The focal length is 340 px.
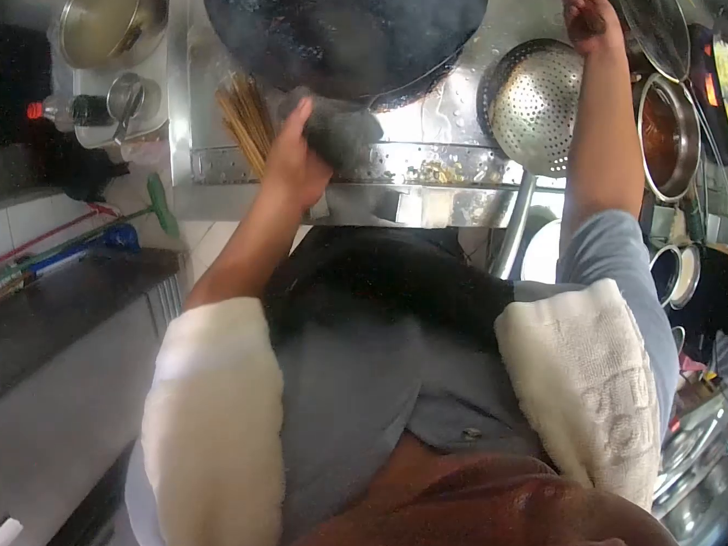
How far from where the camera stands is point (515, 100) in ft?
1.734

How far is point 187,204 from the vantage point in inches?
25.74

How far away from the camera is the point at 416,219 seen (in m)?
0.611

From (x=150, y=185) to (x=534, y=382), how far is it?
1.643 meters

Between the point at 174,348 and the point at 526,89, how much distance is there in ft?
2.207

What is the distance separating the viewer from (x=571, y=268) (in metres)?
0.280

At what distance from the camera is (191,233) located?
1.385 metres

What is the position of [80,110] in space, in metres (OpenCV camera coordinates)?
(-0.636, -0.362, 0.488)

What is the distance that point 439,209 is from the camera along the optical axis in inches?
23.95

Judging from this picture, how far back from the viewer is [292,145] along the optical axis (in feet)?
1.166

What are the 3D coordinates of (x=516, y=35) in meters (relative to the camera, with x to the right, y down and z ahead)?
(0.347, -0.464, 0.512)

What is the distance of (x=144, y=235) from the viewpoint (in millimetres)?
1386

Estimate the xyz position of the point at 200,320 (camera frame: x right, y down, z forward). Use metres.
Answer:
(-0.104, 0.033, 0.196)

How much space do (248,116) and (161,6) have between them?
40.4 cm

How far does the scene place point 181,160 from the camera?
0.609 metres

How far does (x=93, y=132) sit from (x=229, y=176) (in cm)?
46.8
